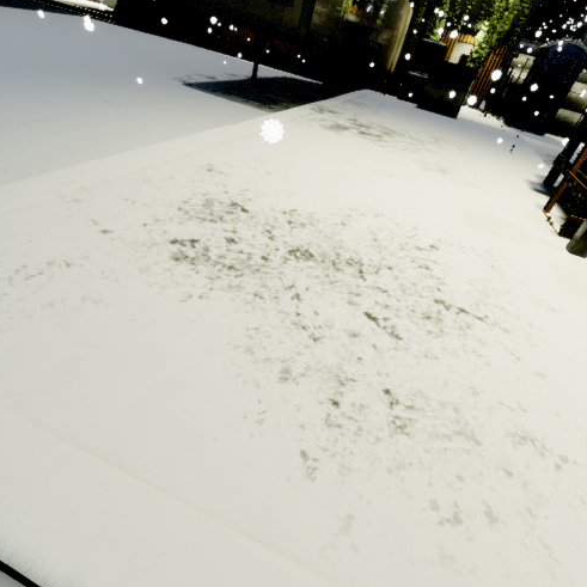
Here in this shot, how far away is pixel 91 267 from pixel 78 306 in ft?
1.18

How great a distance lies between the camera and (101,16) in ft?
67.4

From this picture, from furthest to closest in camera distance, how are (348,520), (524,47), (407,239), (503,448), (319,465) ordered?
(524,47)
(407,239)
(503,448)
(319,465)
(348,520)

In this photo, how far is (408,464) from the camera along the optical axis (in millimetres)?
1611

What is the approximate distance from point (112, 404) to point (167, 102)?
710cm

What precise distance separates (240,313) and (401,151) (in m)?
5.73

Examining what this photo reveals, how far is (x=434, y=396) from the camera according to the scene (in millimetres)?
2000

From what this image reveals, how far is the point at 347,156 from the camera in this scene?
18.6 ft

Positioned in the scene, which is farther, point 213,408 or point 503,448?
point 503,448

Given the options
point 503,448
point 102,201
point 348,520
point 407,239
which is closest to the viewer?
point 348,520

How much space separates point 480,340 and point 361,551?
168 centimetres

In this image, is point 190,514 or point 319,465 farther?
point 319,465

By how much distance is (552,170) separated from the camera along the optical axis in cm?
699

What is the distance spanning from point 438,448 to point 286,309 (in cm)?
111

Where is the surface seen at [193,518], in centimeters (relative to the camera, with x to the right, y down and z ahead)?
(-33, 74, 120)

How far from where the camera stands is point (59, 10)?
16.2 meters

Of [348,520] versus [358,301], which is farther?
[358,301]

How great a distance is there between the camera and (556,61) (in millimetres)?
14476

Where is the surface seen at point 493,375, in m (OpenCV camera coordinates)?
(1.16, 0.49, 2.25)

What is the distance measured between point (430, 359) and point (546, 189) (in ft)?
20.6

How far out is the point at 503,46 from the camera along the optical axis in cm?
1884

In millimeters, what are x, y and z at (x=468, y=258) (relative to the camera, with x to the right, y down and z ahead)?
(1585, -305, 3566)

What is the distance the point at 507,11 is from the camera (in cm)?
1805
